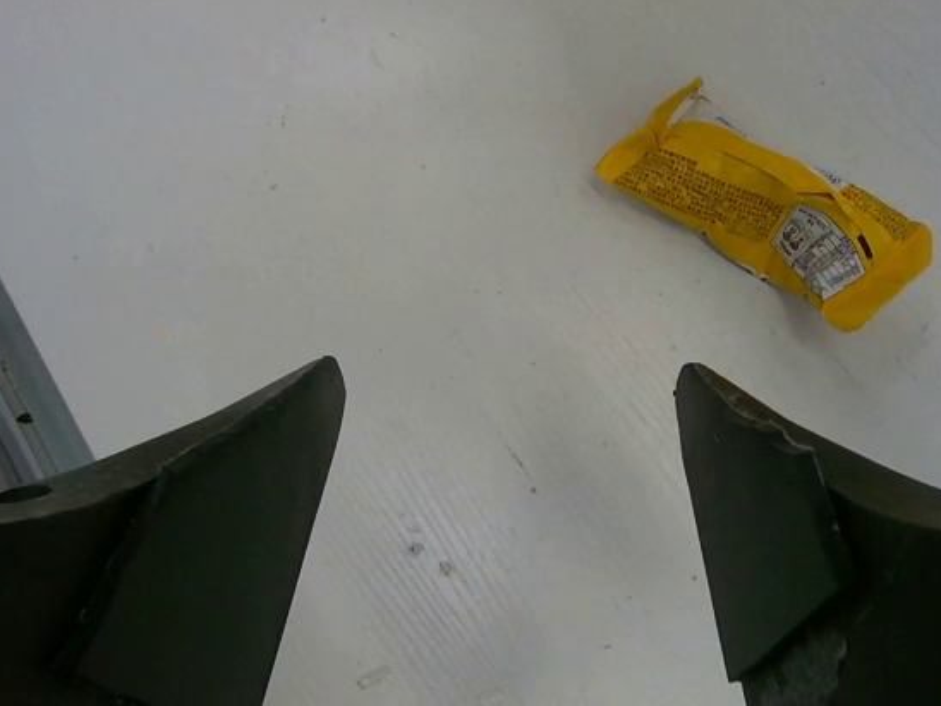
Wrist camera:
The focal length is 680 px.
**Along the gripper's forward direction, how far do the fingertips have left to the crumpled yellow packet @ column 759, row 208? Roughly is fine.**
5 inches.

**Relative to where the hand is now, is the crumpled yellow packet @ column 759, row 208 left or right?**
Right.

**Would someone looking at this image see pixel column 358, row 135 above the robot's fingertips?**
Yes.

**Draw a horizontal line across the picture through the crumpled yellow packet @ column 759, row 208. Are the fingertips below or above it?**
Below.

